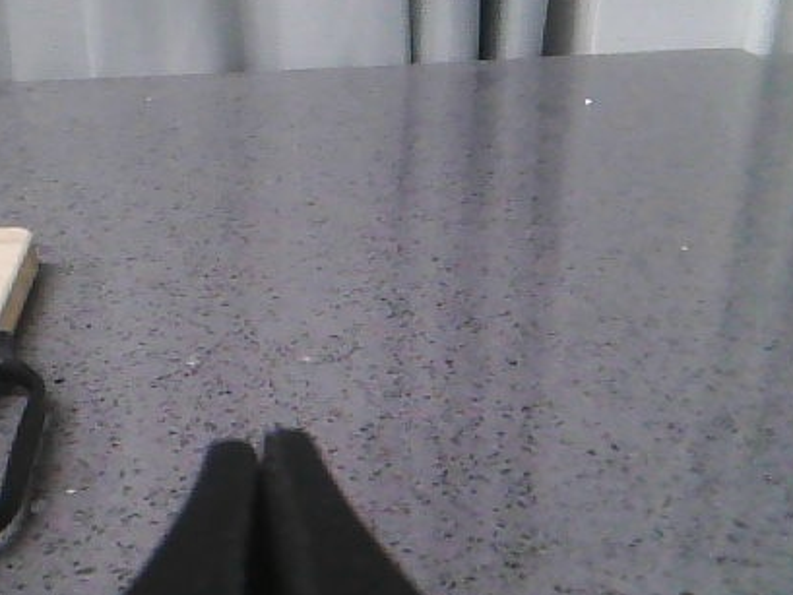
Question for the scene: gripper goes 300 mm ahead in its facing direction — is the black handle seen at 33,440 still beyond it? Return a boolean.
false
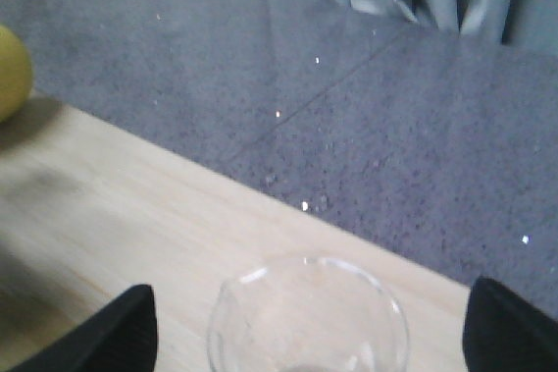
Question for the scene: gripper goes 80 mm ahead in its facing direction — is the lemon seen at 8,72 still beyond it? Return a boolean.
true
